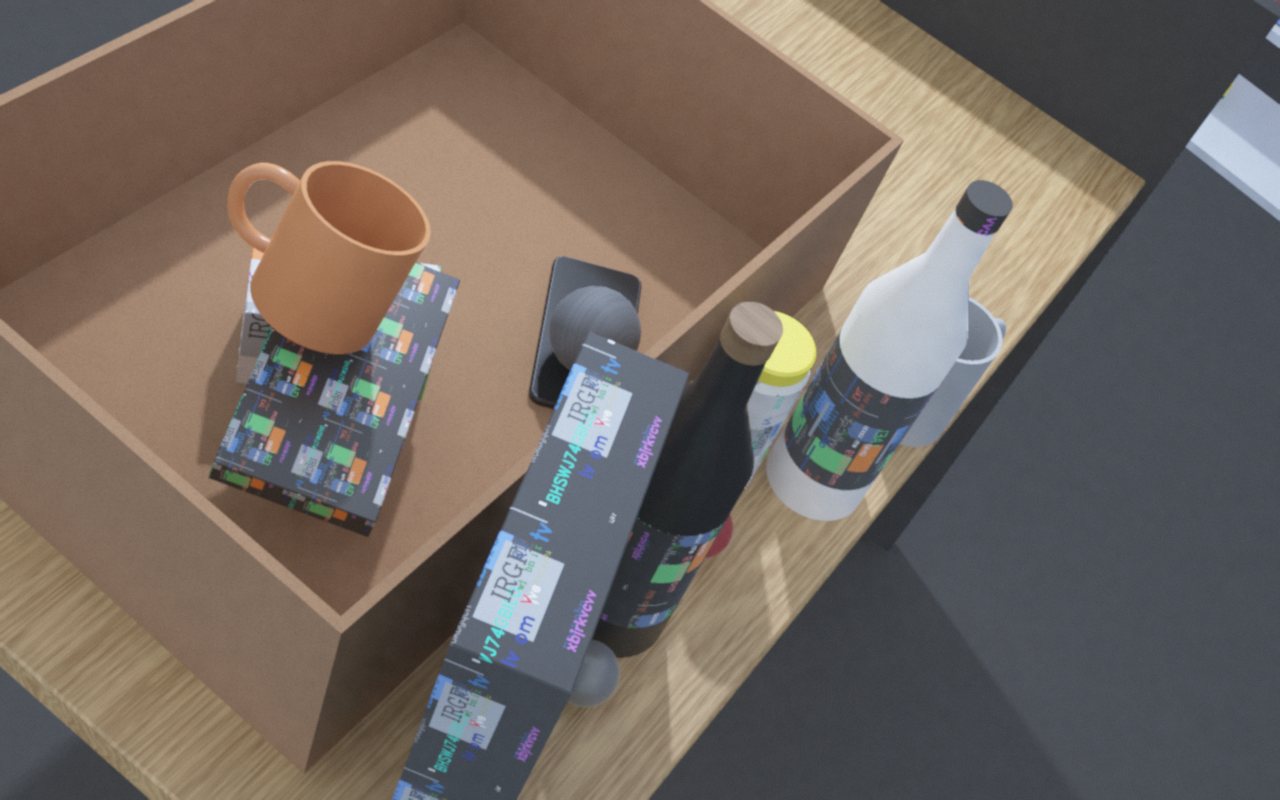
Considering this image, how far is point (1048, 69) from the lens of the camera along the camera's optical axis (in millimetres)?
1533

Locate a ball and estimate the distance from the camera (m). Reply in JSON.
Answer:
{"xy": [594, 317], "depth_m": 1.135}

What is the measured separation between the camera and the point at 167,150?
1154 millimetres

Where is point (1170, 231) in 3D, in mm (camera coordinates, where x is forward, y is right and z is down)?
(2598, 856, -272)

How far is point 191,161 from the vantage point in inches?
46.83

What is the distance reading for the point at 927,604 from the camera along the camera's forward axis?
6.565 ft

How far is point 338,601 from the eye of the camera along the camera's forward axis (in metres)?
1.024

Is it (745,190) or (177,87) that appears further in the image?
(745,190)

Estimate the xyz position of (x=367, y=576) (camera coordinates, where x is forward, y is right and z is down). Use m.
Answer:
(1.041, -0.176, 0.114)

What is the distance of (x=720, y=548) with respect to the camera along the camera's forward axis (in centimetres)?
110.4

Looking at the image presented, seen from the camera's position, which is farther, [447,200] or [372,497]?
[447,200]

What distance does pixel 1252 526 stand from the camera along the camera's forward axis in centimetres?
224.1

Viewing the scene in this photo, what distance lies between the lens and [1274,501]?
2.283 m

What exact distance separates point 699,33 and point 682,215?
154 millimetres

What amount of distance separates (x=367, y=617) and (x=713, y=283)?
0.532m

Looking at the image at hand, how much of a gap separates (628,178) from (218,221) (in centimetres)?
34.1

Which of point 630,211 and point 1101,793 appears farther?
point 1101,793

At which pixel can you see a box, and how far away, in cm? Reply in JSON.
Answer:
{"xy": [336, 412], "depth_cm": 99.6}

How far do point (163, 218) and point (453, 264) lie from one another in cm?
21.4
